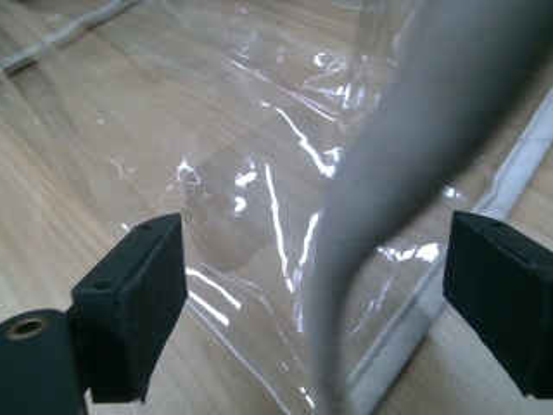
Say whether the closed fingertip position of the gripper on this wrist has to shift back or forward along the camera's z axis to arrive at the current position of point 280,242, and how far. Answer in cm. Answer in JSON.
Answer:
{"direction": "forward", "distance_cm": 2.5}

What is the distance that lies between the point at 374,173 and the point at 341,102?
43 mm

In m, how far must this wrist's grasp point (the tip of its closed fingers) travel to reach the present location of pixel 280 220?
0.03

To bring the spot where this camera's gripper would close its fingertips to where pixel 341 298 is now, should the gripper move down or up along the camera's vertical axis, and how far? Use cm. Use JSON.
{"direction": "down", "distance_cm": 2.2}

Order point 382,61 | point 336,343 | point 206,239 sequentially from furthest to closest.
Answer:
point 382,61
point 206,239
point 336,343

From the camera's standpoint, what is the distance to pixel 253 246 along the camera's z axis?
0.14 m

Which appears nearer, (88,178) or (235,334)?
(235,334)

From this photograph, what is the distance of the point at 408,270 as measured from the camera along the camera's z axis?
126 mm

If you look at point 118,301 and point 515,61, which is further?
point 515,61

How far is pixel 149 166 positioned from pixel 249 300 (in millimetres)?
76

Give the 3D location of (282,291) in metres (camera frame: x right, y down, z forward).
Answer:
(0.002, 0.028, 0.127)

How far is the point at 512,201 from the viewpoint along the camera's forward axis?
136 millimetres

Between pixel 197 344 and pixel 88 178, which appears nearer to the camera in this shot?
pixel 197 344

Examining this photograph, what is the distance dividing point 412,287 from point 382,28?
144 millimetres

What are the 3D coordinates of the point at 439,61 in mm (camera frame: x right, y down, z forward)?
(72, -65, 164)

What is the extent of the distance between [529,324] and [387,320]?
0.05 meters

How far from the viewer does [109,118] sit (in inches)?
7.13

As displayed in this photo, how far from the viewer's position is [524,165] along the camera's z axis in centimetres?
14.4

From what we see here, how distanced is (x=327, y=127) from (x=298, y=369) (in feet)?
0.33

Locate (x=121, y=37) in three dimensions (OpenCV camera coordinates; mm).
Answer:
(-90, -100, 220)

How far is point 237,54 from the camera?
19.9cm

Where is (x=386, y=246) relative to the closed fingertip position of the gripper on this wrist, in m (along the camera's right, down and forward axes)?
(0.028, 0.005, 0.020)

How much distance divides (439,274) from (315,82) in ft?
0.35

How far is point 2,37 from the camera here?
0.769 ft

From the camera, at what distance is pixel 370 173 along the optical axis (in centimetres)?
14.9

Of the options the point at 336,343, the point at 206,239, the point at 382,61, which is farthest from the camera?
the point at 382,61

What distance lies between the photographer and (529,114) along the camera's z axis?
6.19 inches
